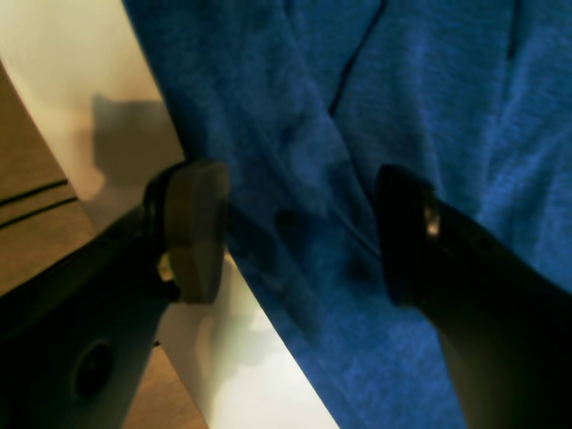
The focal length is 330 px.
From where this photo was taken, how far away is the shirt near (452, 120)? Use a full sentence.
From where the picture was taken, the shirt near (452, 120) is about 0.129 m away.

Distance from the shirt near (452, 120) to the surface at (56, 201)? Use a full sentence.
The estimated distance from the shirt near (452, 120) to the surface at (56, 201) is 1.081 m.

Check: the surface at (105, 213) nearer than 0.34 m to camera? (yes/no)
yes

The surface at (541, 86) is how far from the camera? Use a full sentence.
Looking through the camera, the surface at (541, 86) is about 0.126 m away.

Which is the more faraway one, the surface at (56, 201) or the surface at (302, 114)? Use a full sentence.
Of the surface at (56, 201) and the surface at (302, 114), the one farther from the camera is the surface at (56, 201).

